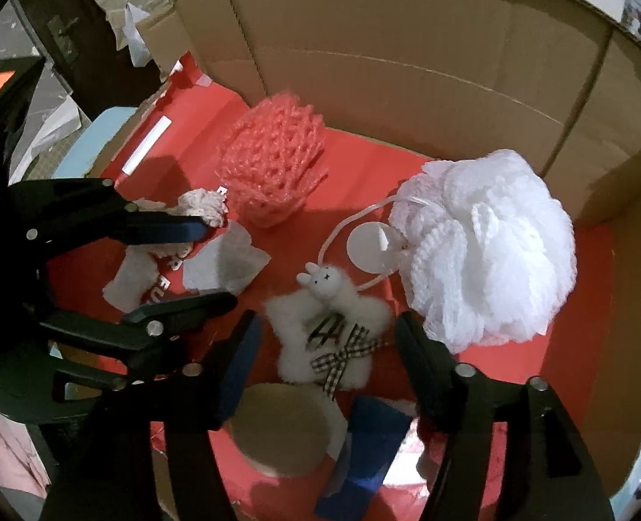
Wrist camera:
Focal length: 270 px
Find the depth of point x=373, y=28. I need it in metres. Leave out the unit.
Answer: 0.097
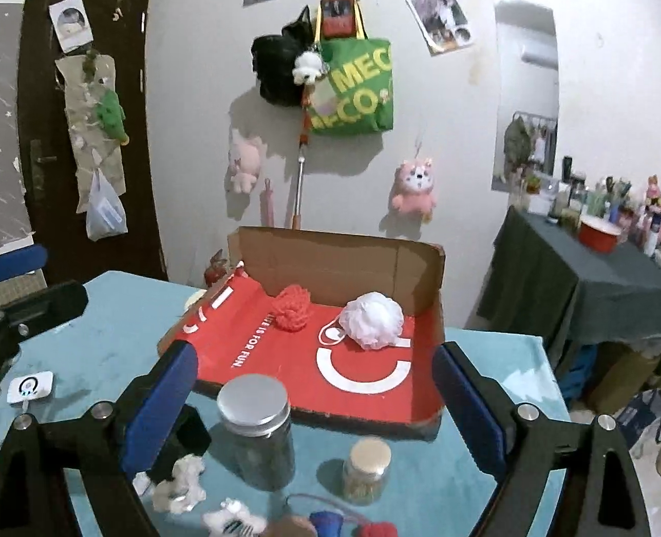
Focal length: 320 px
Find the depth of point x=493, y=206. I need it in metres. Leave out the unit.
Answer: 1.213
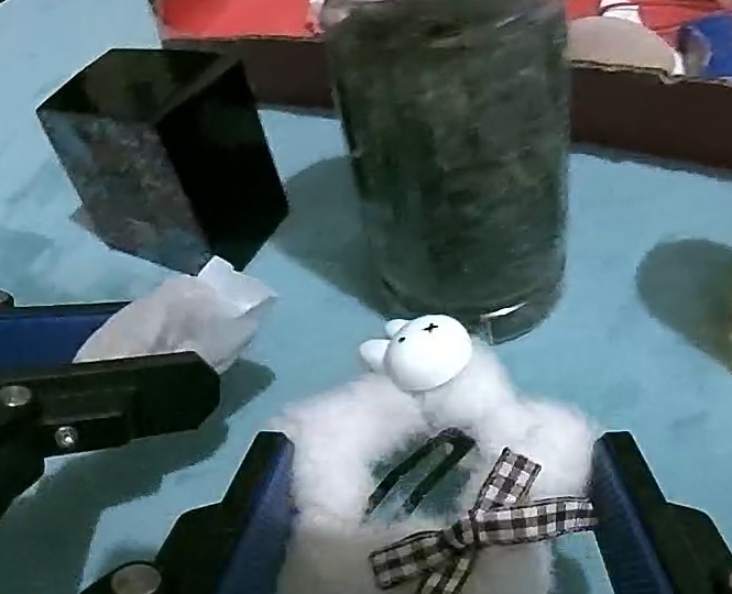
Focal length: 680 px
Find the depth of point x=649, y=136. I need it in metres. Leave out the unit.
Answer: 0.222
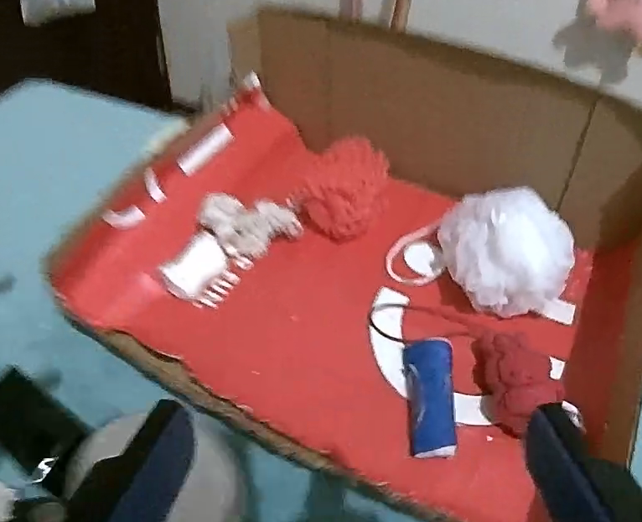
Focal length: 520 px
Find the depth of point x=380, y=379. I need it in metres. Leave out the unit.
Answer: 0.313
